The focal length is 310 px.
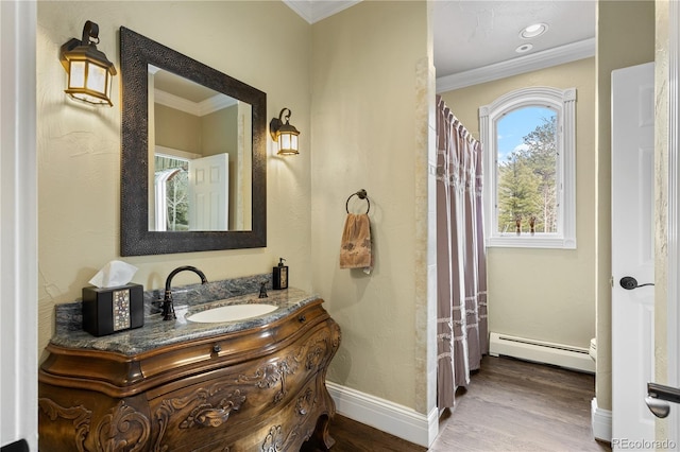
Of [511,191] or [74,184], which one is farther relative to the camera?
[511,191]

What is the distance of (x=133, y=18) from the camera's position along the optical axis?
1.38 meters

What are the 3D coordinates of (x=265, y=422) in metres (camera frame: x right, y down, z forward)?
(-0.31, 0.82, 1.31)

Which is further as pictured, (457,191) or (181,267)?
(457,191)

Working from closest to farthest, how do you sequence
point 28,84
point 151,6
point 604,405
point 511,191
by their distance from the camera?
point 28,84, point 151,6, point 604,405, point 511,191

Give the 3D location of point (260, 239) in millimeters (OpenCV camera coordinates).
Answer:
(-488, 82, 1938)

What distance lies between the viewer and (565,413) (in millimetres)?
2113

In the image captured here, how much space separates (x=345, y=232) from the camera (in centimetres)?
202

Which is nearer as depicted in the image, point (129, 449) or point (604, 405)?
point (129, 449)

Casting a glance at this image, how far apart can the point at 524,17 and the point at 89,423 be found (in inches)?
133

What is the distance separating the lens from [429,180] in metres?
1.87

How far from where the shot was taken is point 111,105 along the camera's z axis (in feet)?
4.12

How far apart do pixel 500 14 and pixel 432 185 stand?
154cm

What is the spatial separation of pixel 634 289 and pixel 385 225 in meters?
1.35

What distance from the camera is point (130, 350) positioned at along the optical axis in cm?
98

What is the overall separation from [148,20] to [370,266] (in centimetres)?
170

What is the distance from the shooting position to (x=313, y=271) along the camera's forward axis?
232 centimetres

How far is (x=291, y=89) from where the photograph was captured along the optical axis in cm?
218

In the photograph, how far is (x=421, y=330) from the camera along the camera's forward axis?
1.83 metres

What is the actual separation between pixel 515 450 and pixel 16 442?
7.10 ft

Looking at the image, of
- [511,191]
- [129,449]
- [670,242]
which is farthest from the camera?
[511,191]

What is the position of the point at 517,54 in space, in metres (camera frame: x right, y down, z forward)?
(1.66, -1.60, 2.93)

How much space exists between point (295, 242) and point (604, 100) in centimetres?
209
